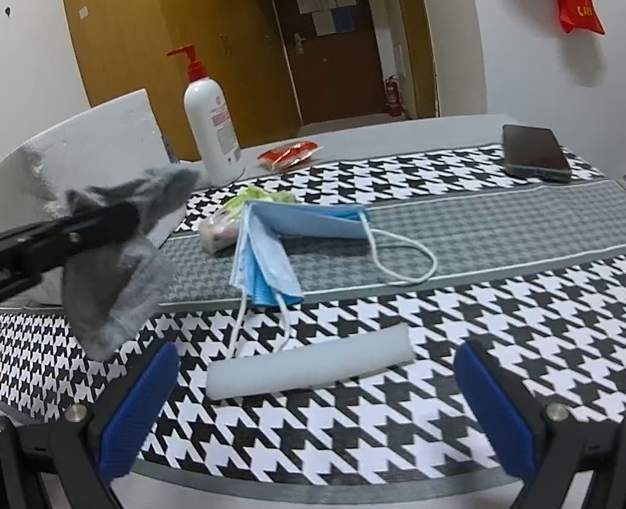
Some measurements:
### how far is it pixel (150, 61) to pixel (486, 444)
In centimetres, please. Digits only.
168.4

### Pixel (308, 439) is how far from the camera (centimetres)? Digits only.
13.7

### Need depth of pixel (486, 444) from the camera. In centimetres, please. Digits only.
11.2

### how far away is pixel (223, 295) from the camera in this shot
In centimetres, please. Digits only.
24.0

### how far is pixel (223, 295) from pixel (468, 369) in real life
In centimetres, please. Digits only.
18.6

### I want to know how far pixel (468, 369) is from the camera. In centimetres, please. Digits only.
9.7

